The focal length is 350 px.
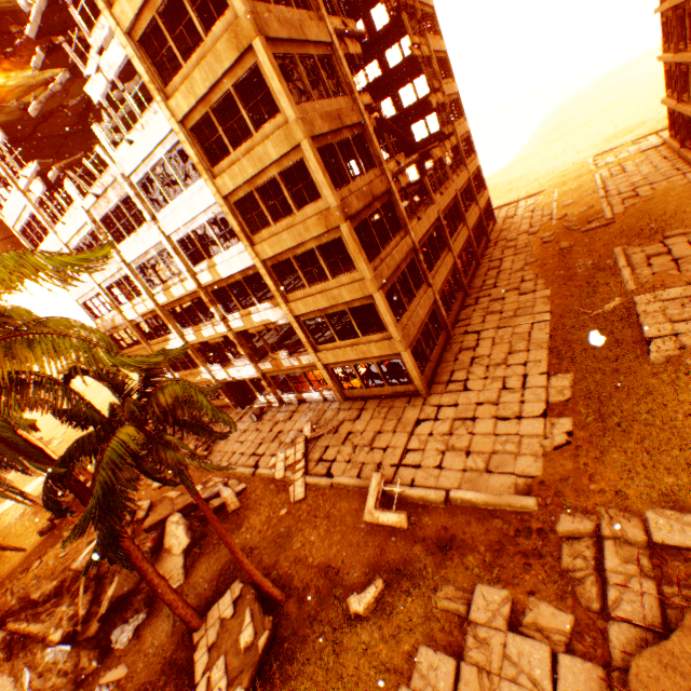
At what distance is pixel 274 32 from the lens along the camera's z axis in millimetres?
11219

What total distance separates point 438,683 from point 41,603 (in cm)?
1582

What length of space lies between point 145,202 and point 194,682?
19.2 metres

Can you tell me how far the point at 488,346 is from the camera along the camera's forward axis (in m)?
17.4

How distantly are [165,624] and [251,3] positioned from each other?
20.6 metres

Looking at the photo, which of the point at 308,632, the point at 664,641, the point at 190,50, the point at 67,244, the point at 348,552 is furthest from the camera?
the point at 67,244

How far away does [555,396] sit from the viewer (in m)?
12.8

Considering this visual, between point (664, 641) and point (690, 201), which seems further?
point (690, 201)

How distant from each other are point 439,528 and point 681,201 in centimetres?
2352

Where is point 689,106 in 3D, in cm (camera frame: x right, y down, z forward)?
(2271, -1579, 2281)

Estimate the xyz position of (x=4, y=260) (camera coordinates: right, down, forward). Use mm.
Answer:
(-6620, -1647, 6715)

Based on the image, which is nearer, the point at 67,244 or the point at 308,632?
the point at 308,632

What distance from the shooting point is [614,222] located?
21.6 meters

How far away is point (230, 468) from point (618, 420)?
10835 millimetres

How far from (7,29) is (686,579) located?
3980 cm

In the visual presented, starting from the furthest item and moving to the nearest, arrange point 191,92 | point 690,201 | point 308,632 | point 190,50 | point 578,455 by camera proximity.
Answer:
point 690,201, point 190,50, point 191,92, point 578,455, point 308,632

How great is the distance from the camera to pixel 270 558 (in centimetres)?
1228

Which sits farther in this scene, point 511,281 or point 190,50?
point 511,281

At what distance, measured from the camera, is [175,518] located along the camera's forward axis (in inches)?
588

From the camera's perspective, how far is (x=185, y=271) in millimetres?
18453

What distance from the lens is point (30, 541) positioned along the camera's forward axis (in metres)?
25.9

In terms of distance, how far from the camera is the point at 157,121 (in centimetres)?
1392

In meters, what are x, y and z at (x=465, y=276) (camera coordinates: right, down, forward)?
(8.38, -4.77, 24.06)
